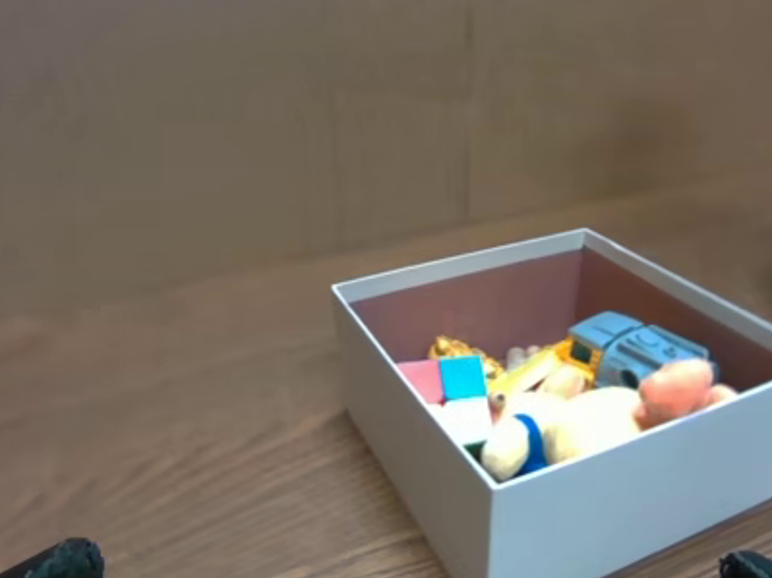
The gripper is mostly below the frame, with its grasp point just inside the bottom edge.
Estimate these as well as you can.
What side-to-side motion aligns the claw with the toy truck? Right: 117 mm.
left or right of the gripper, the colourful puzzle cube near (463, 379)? Right.
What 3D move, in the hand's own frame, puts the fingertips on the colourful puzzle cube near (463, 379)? Right: 28 mm, down: 94 mm, forward: 231 mm.
